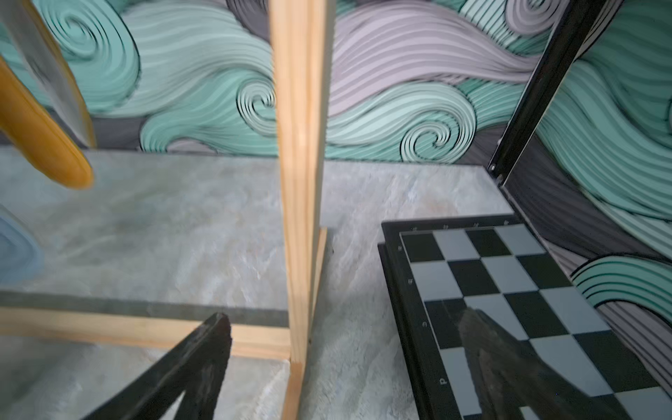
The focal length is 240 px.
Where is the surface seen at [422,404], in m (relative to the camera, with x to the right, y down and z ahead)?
(0.066, 0.151, 0.194)

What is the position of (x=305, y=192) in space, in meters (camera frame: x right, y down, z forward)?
(-0.018, -0.007, 0.116)

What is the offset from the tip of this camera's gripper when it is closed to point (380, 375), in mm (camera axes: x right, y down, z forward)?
(34, 92, 119)

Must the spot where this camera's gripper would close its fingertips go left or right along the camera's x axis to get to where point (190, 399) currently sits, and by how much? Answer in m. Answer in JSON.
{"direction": "left", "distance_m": 0.048}

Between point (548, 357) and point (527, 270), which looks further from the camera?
point (527, 270)

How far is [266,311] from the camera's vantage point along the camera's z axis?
25.3cm

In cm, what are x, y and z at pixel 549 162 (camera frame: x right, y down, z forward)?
(31.4, -6.3, 35.7)

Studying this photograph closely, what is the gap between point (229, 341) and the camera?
88 mm

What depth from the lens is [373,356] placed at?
0.740 ft

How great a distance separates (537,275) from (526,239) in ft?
0.17

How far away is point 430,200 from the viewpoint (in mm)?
406

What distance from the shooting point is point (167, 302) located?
0.26 meters

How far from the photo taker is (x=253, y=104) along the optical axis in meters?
0.46

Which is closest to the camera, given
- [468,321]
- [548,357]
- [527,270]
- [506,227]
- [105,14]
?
[468,321]

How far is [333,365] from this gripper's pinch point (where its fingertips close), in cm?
15.1

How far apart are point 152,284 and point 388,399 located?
27.6 cm

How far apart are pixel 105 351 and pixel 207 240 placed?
13.5cm

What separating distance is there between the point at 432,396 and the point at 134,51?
0.60 metres

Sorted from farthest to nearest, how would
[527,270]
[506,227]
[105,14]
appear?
[105,14], [506,227], [527,270]

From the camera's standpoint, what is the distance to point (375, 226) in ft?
1.16

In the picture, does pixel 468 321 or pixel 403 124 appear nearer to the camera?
pixel 468 321

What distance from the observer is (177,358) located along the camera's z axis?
0.06 m

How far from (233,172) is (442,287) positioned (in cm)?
39.1

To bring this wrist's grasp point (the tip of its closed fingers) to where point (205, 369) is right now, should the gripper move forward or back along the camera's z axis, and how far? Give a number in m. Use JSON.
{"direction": "back", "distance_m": 0.019}

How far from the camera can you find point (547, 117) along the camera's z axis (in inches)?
14.12

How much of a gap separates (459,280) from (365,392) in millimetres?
133
